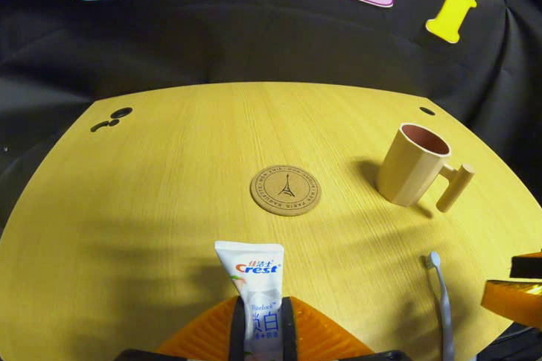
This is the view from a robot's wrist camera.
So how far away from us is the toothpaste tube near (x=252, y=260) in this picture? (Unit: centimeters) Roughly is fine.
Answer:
about 13 centimeters
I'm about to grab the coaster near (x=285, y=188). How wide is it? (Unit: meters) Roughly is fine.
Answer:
about 0.09 meters
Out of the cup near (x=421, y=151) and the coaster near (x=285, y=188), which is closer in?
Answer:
the cup
